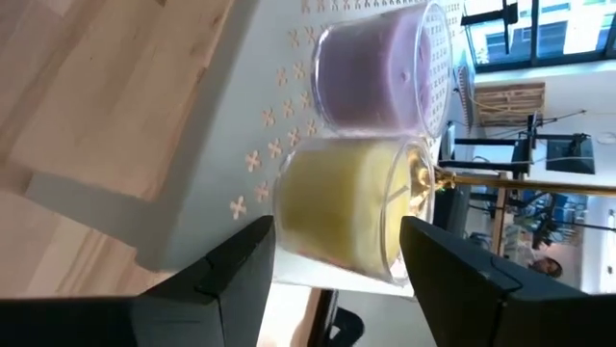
From where the picture was taken, the yellow candle jar at (356, 182) is about 4 inches away.
The end effector points straight at the purple candle jar at (381, 72) after shifting 1 inch to the right and 2 inches up.
The forward distance from the fingertips along the gripper's pointing direction to the purple candle jar at (381, 72) is 1 inch.
